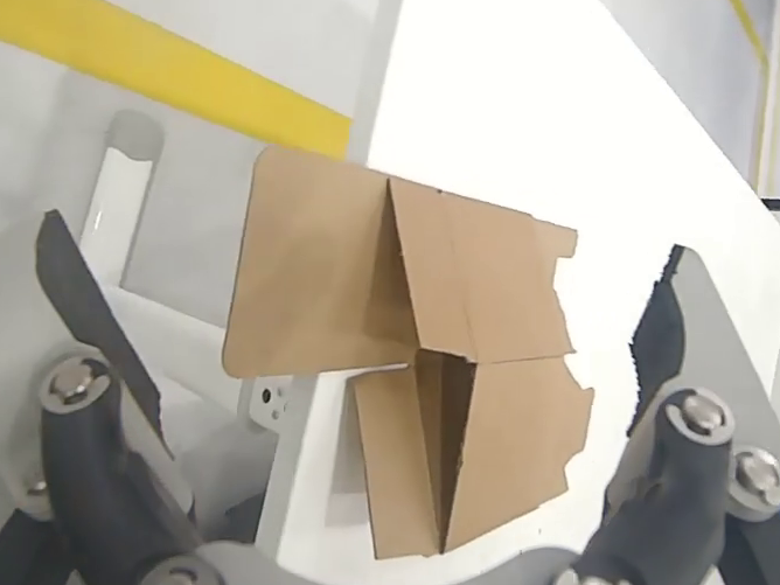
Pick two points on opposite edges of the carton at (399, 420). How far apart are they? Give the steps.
Physical size ≈ 14.7 cm
Edge pixels: (376, 555), (439, 190)
Size in pixels = √((439 - 376)² + (555 - 190)²) = 370 px
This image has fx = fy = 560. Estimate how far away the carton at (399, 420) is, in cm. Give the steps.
Distance = focal length · physical size / size in pixels = 560 · 14.7 / 370 = 22.2 cm
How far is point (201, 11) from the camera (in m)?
0.797
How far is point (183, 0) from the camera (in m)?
0.779
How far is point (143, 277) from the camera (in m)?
0.748
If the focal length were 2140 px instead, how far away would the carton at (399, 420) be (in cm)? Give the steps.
Distance = focal length · physical size / size in pixels = 2140 · 14.7 / 370 = 85.0 cm
